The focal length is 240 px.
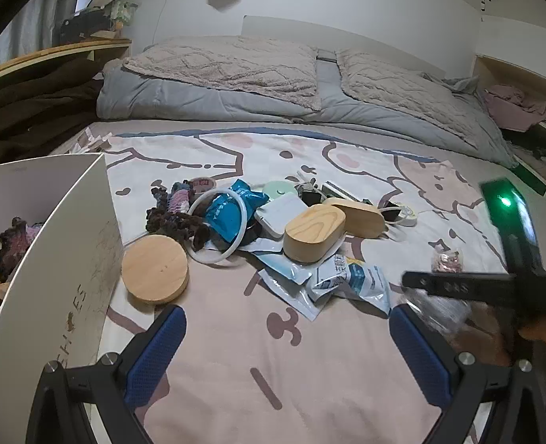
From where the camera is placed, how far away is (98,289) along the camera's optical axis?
16.4 cm

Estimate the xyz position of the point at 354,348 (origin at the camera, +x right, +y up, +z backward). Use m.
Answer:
(0.068, -0.105, -0.176)

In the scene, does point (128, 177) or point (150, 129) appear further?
point (150, 129)

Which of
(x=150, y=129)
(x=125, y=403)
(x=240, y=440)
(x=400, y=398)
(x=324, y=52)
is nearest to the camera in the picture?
(x=125, y=403)

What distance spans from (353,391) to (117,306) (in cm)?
21.8

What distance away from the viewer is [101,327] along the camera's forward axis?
15.9 centimetres

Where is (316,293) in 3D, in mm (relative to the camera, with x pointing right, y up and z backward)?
(38, -63, -209)

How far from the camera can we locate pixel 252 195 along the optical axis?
254mm

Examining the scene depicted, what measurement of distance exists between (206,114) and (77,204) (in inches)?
24.84

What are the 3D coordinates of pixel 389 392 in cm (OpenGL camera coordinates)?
(9.1, -13.3, -14.0)

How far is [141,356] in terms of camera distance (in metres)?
0.067

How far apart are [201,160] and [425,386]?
43.2 cm

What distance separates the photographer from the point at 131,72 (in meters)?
0.573

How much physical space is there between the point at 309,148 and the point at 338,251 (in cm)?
26.6

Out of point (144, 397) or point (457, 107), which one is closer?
point (144, 397)

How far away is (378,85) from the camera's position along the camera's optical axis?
0.758 meters

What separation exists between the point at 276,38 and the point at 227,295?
110.0 centimetres

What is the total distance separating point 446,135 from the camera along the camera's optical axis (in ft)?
2.521

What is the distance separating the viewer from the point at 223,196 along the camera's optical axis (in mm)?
272

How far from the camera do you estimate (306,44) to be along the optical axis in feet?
3.024

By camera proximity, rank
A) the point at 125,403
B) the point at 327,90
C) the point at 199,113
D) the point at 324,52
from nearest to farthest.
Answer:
the point at 125,403 → the point at 199,113 → the point at 327,90 → the point at 324,52

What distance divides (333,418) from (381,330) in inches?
3.70

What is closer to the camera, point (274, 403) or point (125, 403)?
point (125, 403)
